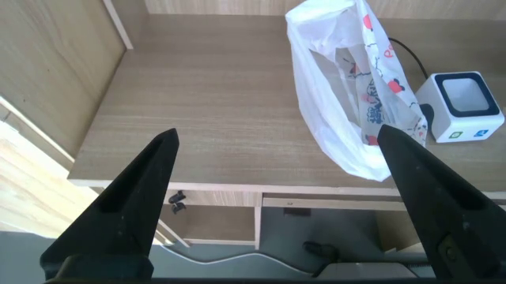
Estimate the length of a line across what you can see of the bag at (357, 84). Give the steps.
Physical span ≈ 19.6 cm
Opposite edges: (301, 110), (400, 65)
Apparent span = √((400 - 301)² + (110 - 65)²) = 109 px
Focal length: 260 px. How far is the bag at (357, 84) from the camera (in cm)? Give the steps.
Depth = focal length × physical span / apparent span = 260 × 19.6 / 109 = 46.8 cm
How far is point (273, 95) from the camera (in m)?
0.511
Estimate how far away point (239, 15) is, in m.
0.657
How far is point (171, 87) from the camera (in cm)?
51.8
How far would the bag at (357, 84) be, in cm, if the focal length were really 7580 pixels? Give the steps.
Depth = focal length × physical span / apparent span = 7580 × 19.6 / 109 = 1363.0 cm
